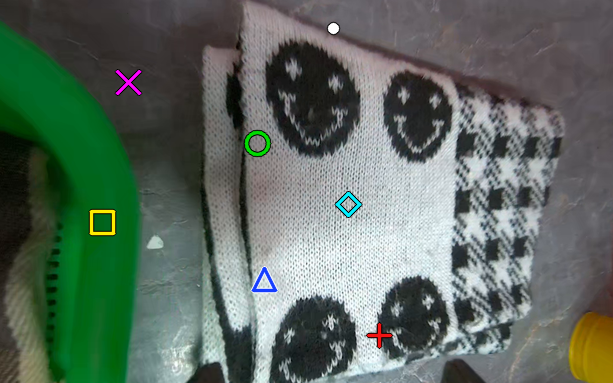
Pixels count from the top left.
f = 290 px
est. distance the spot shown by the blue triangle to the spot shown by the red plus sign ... 3.8 in
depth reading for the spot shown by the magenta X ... 7.5 in
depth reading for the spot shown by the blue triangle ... 6.4 in
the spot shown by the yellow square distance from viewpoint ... 4.0 in
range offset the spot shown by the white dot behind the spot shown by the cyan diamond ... 1.8 in
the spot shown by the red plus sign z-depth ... 7.8 in
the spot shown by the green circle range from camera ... 6.6 in
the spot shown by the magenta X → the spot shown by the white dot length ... 5.8 in
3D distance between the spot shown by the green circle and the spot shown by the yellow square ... 3.3 in
